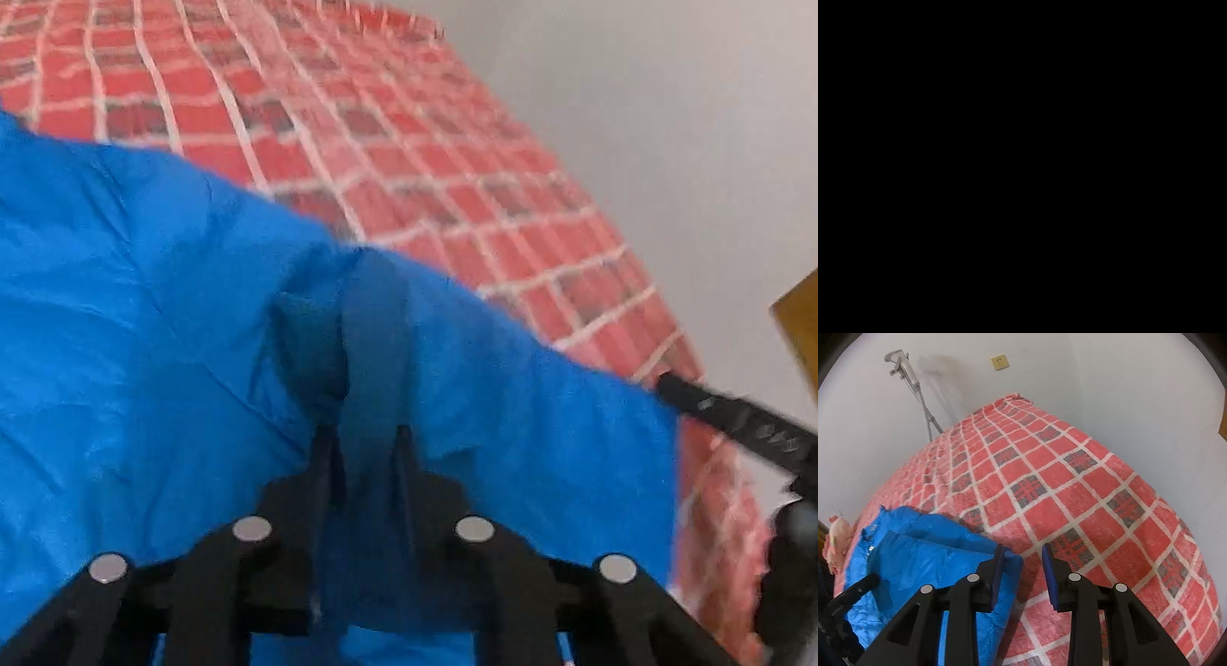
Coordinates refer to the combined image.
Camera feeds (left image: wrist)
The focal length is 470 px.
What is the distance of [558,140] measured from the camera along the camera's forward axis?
115.1 centimetres

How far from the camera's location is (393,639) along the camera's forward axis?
13.9 centimetres

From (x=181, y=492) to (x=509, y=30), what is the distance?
1.388 metres

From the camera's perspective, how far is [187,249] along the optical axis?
191 mm

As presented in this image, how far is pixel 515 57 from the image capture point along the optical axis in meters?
1.168

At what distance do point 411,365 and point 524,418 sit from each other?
0.213ft

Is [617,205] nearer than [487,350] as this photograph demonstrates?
No

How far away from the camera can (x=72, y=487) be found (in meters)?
0.124

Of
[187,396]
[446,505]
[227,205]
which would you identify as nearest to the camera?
[446,505]

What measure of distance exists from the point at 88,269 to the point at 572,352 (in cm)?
28.6

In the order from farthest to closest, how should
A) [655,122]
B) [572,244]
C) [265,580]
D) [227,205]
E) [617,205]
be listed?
1. [617,205]
2. [655,122]
3. [572,244]
4. [227,205]
5. [265,580]

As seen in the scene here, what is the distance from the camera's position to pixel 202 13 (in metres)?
0.361

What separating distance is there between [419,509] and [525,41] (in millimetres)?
1390

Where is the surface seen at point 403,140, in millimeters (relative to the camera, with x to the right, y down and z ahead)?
(-2, -155, 359)

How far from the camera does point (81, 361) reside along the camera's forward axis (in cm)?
14.7

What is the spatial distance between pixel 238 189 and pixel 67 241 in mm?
94

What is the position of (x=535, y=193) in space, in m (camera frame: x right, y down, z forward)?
(0.120, -0.129, 0.414)

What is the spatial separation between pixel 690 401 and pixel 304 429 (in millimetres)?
207

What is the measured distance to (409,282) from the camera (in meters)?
0.220

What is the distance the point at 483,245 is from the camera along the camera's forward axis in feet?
1.059

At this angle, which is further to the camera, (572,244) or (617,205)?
(617,205)

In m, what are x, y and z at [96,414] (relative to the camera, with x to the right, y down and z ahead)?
(-0.112, 0.030, 0.141)

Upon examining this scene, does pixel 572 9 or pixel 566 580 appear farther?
pixel 572 9
